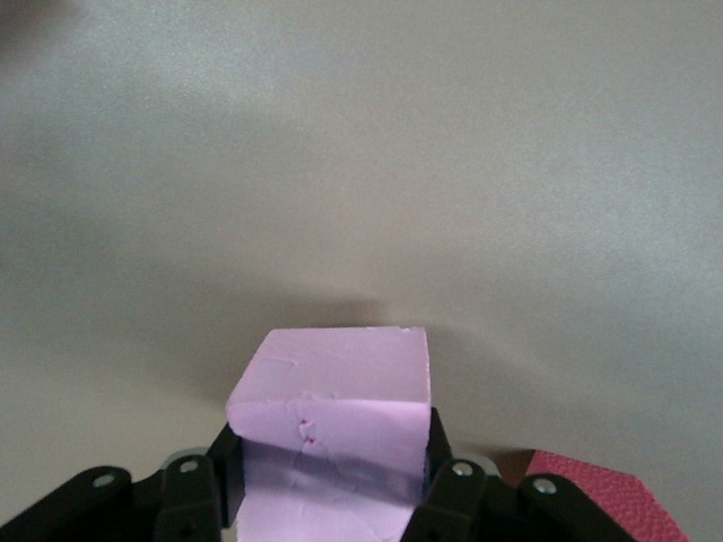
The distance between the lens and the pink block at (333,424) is 127 mm.
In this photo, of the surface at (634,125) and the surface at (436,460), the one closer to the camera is the surface at (436,460).
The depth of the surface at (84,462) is 241 mm.
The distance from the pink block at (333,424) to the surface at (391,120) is 133 mm.
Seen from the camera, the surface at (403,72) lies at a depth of 190 mm.
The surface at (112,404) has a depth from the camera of 233 mm.
